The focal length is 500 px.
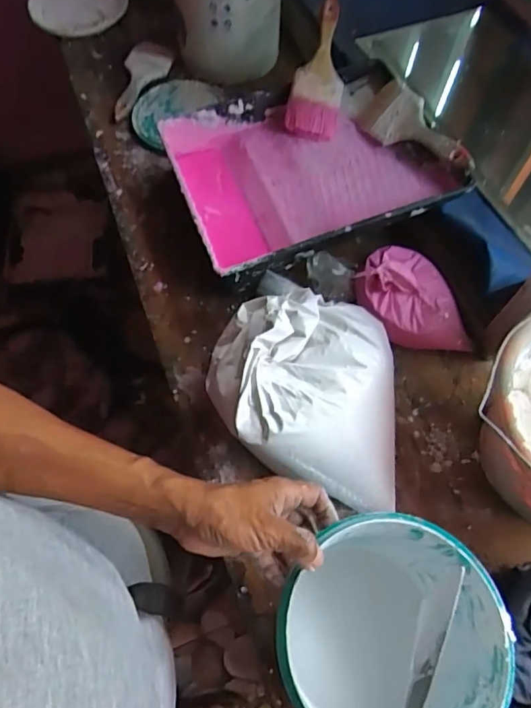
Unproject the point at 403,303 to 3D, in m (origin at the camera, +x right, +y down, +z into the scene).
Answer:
(0.178, -0.065, 0.647)

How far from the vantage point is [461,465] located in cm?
58.4

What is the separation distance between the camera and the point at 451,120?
1282 mm

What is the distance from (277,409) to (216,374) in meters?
0.088

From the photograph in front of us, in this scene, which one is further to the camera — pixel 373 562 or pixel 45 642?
pixel 373 562

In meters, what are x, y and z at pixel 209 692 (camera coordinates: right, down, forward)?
(-0.123, 0.742, 1.099)

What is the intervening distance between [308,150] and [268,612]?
61.7 centimetres

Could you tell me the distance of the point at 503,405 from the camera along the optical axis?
1.469 ft

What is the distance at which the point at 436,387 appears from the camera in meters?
0.630

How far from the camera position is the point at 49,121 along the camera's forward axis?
4.644ft

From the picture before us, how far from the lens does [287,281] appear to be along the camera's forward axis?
0.654 meters

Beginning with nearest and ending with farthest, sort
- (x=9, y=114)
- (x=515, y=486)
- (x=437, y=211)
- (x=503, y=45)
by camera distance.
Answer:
(x=515, y=486) < (x=437, y=211) < (x=503, y=45) < (x=9, y=114)

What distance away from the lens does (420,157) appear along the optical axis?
2.333 ft

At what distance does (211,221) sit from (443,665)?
0.594 m

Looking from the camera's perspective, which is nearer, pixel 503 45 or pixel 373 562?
pixel 373 562

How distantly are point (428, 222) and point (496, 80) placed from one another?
683mm

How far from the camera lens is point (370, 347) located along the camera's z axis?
0.561 meters

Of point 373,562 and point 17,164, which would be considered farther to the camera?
point 17,164

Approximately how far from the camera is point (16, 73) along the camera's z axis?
1.280 metres

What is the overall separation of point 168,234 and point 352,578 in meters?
0.519

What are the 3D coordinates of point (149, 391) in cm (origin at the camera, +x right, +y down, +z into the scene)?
(-33.5, 10.7, 144.4)

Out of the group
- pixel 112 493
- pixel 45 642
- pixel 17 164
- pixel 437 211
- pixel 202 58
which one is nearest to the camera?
pixel 45 642

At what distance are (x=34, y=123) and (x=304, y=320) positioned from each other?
1.267 metres
